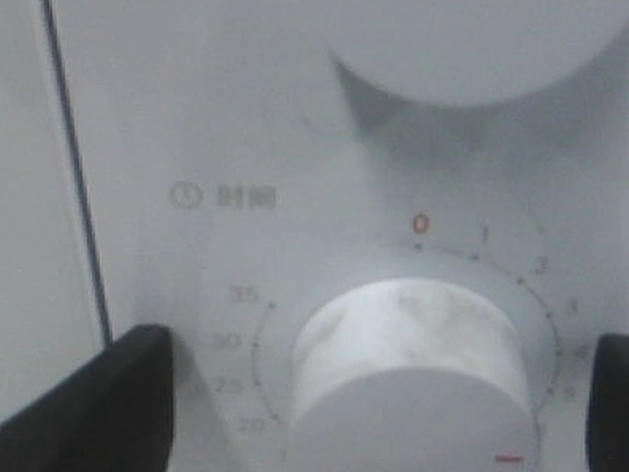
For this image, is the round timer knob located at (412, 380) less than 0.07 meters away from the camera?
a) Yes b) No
b
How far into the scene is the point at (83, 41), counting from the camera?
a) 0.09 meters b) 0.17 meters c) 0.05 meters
a
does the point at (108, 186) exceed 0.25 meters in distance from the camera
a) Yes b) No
b
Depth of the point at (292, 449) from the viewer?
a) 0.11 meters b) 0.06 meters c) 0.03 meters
a
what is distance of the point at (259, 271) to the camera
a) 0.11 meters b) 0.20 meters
a
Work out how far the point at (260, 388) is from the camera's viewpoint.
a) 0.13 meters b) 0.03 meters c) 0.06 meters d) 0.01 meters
a
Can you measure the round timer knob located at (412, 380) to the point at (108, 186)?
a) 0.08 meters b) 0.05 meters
b
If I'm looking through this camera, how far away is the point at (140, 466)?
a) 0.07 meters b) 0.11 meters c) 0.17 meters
b
